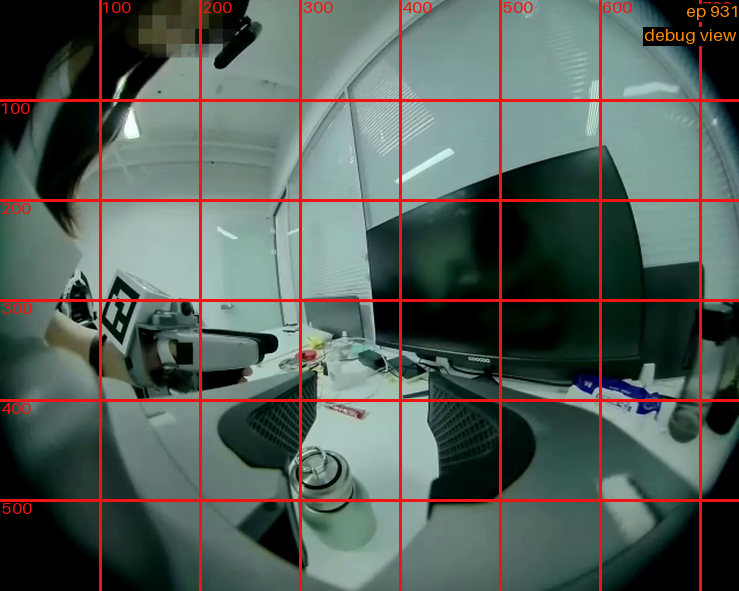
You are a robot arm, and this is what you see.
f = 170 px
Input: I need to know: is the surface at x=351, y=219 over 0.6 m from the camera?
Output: yes
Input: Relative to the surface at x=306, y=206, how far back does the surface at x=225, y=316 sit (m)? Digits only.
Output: 0.69
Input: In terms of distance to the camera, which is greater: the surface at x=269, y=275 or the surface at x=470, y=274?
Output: surface at x=269, y=275
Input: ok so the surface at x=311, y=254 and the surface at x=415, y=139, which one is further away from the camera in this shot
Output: surface at x=311, y=254
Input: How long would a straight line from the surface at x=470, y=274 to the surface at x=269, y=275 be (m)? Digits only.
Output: 2.63
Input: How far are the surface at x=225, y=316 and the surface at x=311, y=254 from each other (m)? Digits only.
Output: 1.82
